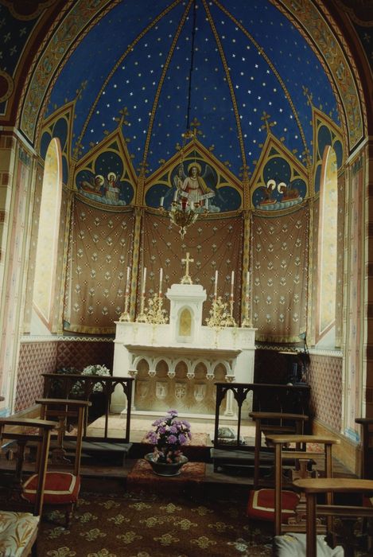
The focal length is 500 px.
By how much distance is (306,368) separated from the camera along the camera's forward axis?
32.8 ft

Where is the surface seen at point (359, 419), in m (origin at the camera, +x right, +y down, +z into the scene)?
(1.88, 1.53, 5.46)

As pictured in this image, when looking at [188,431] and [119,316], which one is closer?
[188,431]

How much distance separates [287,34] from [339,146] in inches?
96.6

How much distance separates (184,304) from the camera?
1043cm

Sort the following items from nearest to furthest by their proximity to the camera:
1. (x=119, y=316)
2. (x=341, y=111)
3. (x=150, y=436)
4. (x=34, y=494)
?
(x=34, y=494)
(x=150, y=436)
(x=341, y=111)
(x=119, y=316)

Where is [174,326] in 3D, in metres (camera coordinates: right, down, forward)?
(-0.25, 0.99, 10.38)

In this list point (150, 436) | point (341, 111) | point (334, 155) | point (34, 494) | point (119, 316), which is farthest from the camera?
point (119, 316)

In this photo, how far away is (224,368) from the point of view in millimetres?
10234

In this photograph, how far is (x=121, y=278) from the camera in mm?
11852

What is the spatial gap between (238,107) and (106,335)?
604cm

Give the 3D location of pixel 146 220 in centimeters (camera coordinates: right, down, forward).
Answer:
(-97, -142, 1227)

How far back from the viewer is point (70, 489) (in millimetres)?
4691

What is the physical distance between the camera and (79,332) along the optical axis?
36.4 feet

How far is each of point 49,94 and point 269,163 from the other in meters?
5.37

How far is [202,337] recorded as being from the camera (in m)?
10.4

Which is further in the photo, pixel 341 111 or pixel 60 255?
pixel 60 255

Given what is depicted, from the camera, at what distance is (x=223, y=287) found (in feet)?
39.4

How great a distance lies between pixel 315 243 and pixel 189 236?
10.5ft

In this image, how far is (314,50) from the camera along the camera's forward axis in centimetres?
817

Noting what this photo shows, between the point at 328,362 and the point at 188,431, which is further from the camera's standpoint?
the point at 328,362

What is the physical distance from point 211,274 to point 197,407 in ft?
11.1

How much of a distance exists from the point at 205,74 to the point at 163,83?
98 cm
